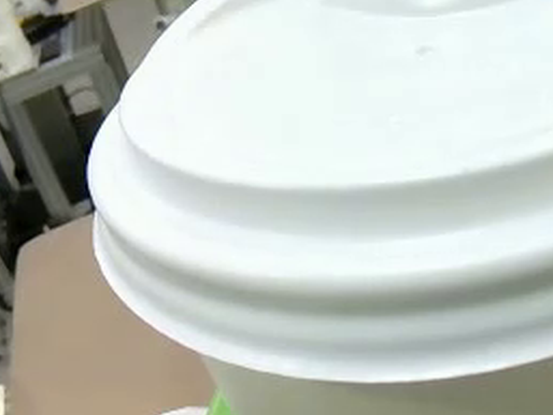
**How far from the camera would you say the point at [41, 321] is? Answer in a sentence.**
The camera sees the point at [41, 321] at a depth of 81.3 cm.

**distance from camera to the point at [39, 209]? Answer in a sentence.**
The z-distance from the camera to the point at [39, 209] is 257.4 cm.

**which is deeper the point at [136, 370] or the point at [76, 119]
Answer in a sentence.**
Between the point at [76, 119] and the point at [136, 370], the one that lies farther from the camera is the point at [76, 119].

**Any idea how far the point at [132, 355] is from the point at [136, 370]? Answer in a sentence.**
The real-world distance between the point at [132, 355] and the point at [136, 370] is approximately 2.3 cm.

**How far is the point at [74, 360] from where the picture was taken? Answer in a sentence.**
Seen from the camera, the point at [74, 360] lies at a depth of 73.9 cm.

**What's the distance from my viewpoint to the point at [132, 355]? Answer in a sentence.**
The depth of the point at [132, 355] is 72.0 cm.

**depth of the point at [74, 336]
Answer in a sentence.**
The point at [74, 336] has a depth from the camera of 77.4 cm.

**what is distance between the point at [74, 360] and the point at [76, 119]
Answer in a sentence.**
Between the point at [74, 360] and the point at [76, 119], the distance is 176.0 cm.

